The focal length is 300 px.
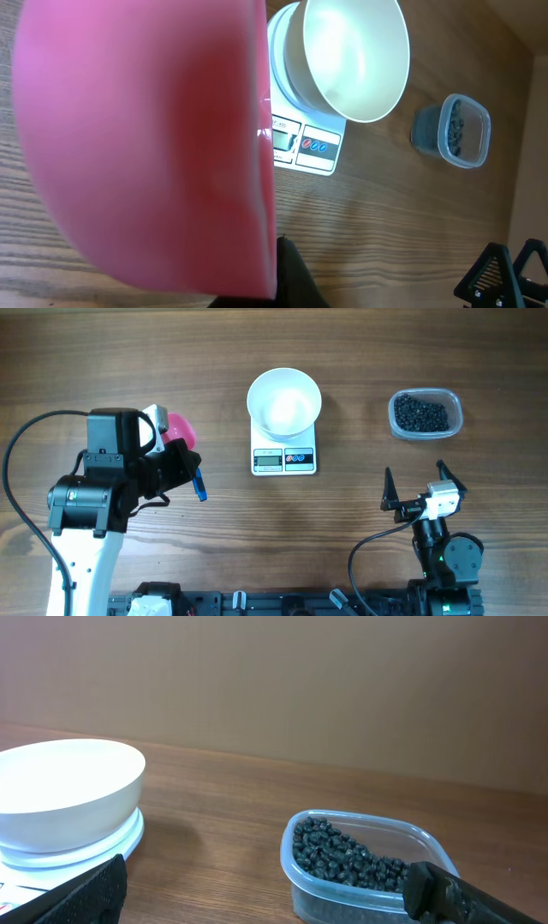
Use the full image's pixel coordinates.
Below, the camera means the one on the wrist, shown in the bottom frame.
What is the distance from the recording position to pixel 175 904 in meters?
0.294

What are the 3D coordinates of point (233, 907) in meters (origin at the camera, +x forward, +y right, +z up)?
(0.298, -0.041, -0.139)

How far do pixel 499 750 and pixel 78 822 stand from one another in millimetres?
712

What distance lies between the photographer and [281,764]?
61.7 cm

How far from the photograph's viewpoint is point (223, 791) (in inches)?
19.63

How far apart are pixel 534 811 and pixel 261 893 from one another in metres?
0.544

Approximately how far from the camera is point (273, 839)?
15.71 inches

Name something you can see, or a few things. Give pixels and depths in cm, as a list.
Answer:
- white bowl (59,786): 36.4 cm

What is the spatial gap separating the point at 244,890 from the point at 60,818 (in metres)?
0.188

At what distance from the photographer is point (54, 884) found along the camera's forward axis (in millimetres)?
273

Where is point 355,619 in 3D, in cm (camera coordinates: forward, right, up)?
(51.7, 14.4, 26.5)

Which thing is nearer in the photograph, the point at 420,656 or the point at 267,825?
the point at 267,825

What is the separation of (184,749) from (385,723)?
0.422m

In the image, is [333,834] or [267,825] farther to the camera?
[267,825]

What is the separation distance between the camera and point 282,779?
0.558 meters

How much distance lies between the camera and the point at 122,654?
1.915 feet

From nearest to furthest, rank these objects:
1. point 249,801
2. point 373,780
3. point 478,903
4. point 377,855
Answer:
1. point 478,903
2. point 377,855
3. point 249,801
4. point 373,780

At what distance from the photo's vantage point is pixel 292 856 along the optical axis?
26.8 cm
